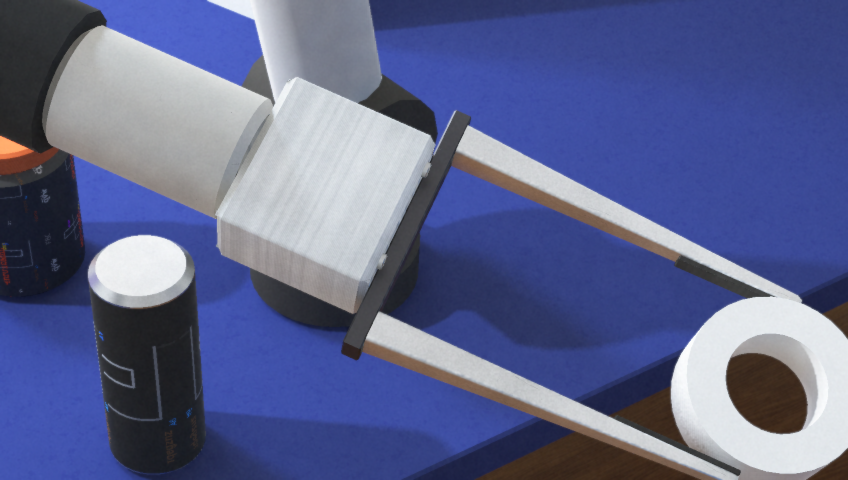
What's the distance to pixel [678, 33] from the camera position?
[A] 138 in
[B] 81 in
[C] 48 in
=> [C] 48 in
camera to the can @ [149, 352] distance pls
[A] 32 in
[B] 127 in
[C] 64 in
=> [A] 32 in
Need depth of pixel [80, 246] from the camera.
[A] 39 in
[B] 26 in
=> [A] 39 in
